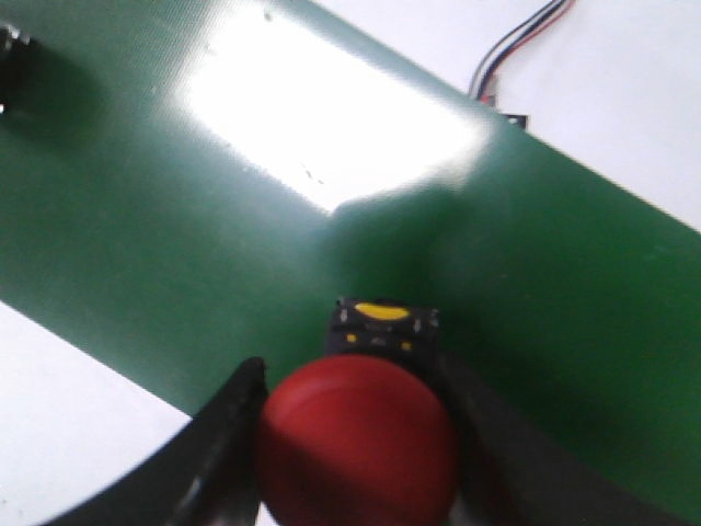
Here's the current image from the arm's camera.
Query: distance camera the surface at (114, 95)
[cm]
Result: ~19.6 centimeters.
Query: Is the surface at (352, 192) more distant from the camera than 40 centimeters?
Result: Nope.
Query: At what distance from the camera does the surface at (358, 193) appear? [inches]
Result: ~7.5 inches.
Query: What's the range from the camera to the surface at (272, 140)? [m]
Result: ~0.192 meters.
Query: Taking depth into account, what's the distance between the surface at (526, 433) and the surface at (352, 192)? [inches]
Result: ~4.8 inches.
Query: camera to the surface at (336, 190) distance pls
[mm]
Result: ~191 millimeters.
